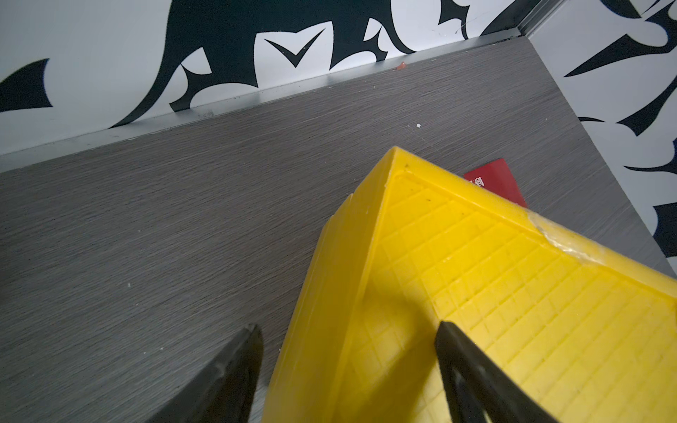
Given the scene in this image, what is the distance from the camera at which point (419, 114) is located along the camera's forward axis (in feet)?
1.36

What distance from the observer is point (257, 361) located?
0.09m

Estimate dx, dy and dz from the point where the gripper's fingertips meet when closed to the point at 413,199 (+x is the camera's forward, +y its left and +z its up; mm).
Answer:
(16, -32, 52)

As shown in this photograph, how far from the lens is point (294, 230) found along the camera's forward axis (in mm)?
314

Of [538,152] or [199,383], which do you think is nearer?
[199,383]

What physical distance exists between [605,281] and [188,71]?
42.0cm

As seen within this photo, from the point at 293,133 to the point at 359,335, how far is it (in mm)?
308

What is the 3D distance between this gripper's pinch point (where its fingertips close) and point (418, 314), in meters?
0.03

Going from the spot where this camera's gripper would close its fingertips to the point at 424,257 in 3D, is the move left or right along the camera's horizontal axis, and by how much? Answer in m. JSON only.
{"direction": "right", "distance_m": 0.035}

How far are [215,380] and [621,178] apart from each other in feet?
2.78

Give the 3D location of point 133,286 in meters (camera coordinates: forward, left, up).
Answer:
(0.257, 0.231, -0.084)

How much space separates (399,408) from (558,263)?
4.23 inches

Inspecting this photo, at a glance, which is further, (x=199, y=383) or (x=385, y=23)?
(x=385, y=23)

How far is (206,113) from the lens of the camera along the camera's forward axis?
338mm

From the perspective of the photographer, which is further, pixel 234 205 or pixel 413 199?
pixel 234 205

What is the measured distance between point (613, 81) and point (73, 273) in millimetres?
964

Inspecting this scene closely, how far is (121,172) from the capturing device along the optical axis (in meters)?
0.28

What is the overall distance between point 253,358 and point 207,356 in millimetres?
226

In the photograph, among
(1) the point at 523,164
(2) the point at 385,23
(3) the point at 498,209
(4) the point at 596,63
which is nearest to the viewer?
(3) the point at 498,209

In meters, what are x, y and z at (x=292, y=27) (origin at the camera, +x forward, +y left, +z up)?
(0.307, 0.068, 0.215)

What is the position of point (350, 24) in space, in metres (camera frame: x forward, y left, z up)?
(0.346, -0.007, 0.246)

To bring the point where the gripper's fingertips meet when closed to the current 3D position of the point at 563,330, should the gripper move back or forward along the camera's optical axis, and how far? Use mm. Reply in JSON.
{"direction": "forward", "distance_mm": 19}

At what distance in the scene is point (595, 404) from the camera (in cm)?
11.0

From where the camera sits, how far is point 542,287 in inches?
4.60

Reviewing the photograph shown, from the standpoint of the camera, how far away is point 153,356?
0.25m

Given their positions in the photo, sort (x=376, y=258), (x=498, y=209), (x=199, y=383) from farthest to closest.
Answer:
(x=498, y=209) → (x=376, y=258) → (x=199, y=383)

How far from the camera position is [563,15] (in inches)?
21.19
